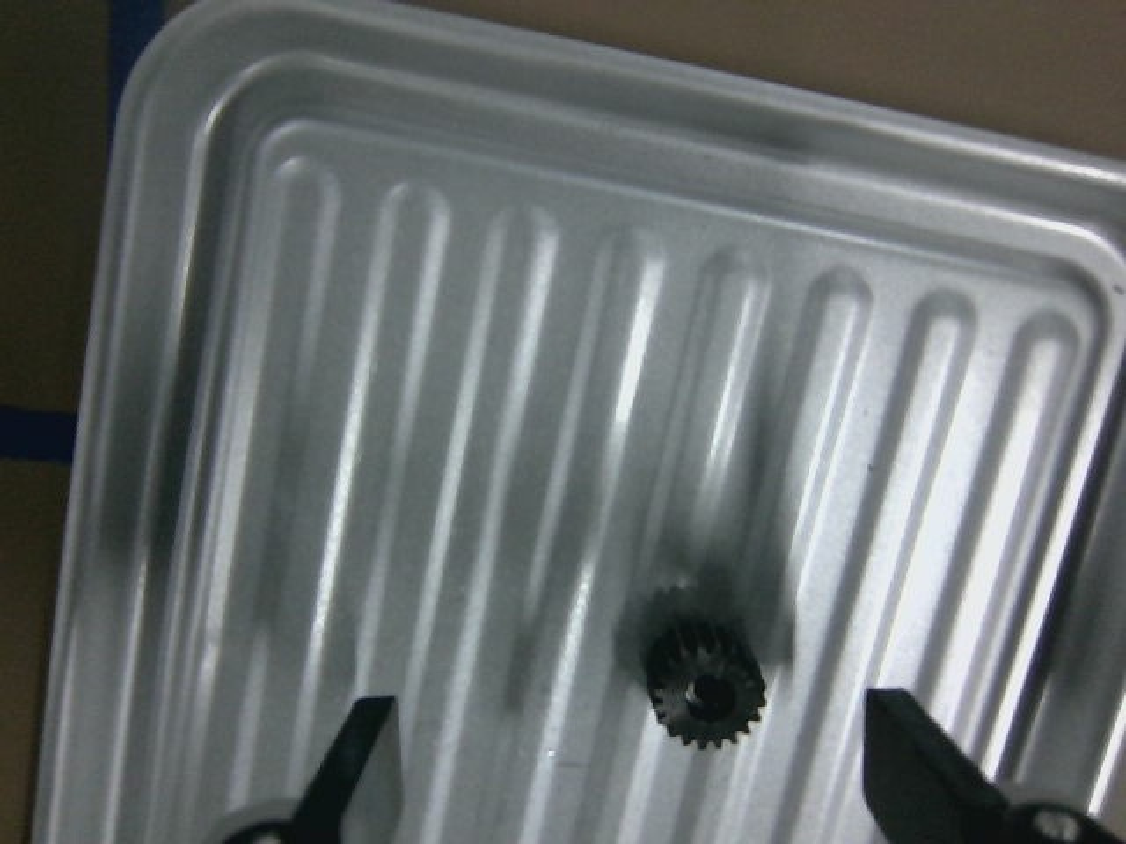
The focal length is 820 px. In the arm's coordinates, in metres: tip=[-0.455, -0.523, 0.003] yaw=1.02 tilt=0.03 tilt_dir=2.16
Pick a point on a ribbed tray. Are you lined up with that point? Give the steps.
Ribbed tray: at (160, 352)
Where the gripper would land: (625, 708)
Gap right in the image ≈ -0.084 m
Gap up in the image ≈ 0.073 m
Image right, in the arm's axes = (cos(yaw), sin(yaw)) = (cos(1.02), sin(1.02)) = (0.523, 0.852)
Image up, in the arm's axes = (-sin(yaw), cos(yaw)) = (-0.852, 0.523)
Move = gap right * image right + gap up * image up = -0.084 * (0.523, 0.852) + 0.073 * (-0.852, 0.523) = (-0.106, -0.033) m
Goal = tip + move = (-0.455, -0.523) + (-0.106, -0.033) = (-0.561, -0.556) m
Length of the move = sqrt((-0.106)^2 + (-0.033)^2) = 0.111 m
Lined up (within 0.02 m)? 0.111 >= 0.02, so no
